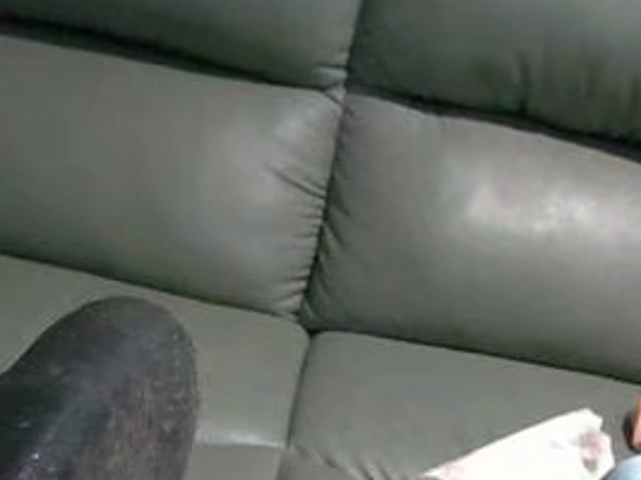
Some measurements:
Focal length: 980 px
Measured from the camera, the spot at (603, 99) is 97 cm away.
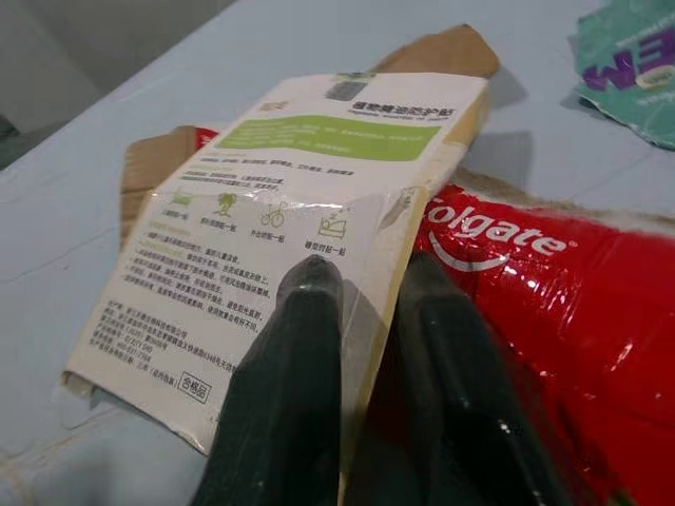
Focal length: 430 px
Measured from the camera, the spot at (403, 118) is 14 cm away.
